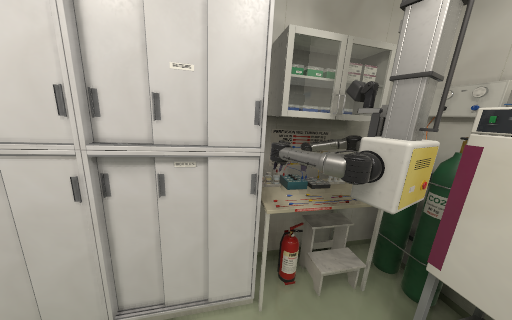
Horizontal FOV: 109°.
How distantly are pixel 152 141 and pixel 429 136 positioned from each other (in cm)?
209.8

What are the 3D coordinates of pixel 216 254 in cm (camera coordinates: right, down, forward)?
(-25.4, 60.8, 118.1)

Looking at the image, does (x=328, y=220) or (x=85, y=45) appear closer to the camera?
(x=85, y=45)

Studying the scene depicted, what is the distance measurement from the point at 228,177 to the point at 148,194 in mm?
460

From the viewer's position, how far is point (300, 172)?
1682mm

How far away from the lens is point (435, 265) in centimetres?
92.8

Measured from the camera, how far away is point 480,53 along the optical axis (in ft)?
4.122

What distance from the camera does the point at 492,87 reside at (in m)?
1.168

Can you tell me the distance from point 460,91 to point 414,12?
1123 mm

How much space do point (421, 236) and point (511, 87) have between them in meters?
1.093

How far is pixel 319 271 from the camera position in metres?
1.374

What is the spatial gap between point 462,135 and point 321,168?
139.7cm

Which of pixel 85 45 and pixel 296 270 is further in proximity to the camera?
pixel 296 270

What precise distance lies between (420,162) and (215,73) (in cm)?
96.9

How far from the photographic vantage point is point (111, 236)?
1051 millimetres

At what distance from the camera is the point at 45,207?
900mm

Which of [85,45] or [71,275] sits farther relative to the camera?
[71,275]

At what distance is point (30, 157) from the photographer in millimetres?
838

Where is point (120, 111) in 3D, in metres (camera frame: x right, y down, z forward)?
(-0.676, -0.242, 0.916)

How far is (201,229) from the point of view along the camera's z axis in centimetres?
114.2

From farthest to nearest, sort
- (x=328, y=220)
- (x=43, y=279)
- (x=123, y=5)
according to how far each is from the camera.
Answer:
(x=328, y=220) > (x=43, y=279) > (x=123, y=5)

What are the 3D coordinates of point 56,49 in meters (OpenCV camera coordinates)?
(-0.837, -0.464, 0.770)

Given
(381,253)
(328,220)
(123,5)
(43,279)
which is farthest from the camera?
(381,253)
